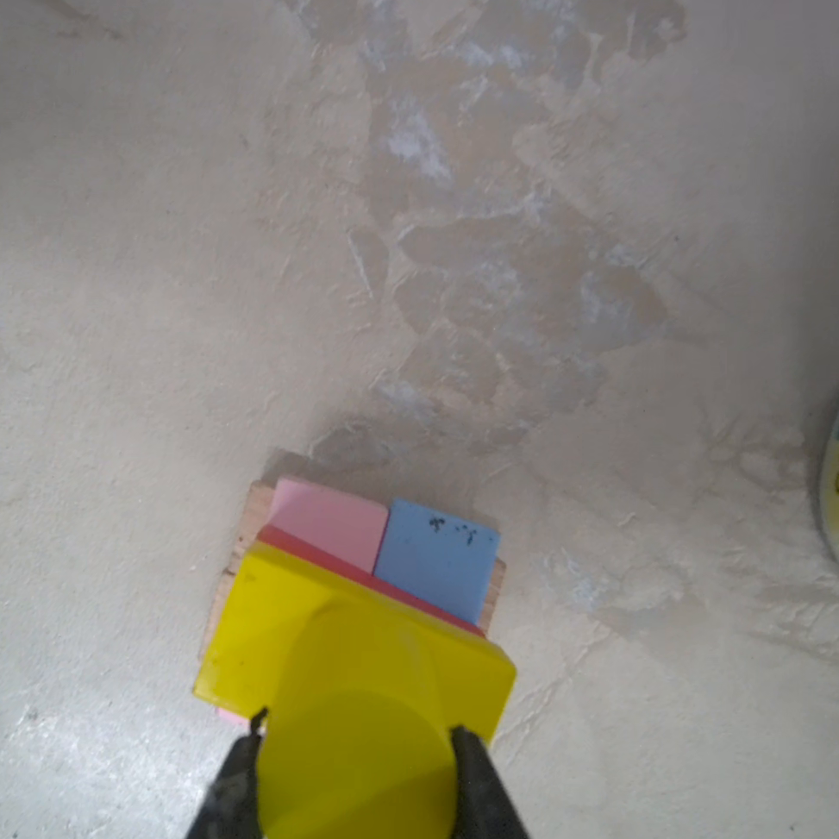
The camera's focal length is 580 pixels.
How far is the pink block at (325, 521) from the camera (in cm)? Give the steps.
Real size: about 2.9 cm
Endpoints: (271, 502), (381, 542)
Size in pixels = sqrt((381 - 271)^2 + (542 - 502)^2) = 117 px
Depth = focal length * real size / size in pixels = 580 * 2.9 / 117 = 14.4 cm
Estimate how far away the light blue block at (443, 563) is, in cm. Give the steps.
Real size: about 2.9 cm
Endpoints: (382, 543), (489, 578)
Size in pixels = sqrt((489 - 382)^2 + (578 - 543)^2) = 113 px
Depth = focal length * real size / size in pixels = 580 * 2.9 / 113 = 14.9 cm
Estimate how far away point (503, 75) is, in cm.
17.8
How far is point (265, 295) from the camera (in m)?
0.178
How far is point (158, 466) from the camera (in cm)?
17.8
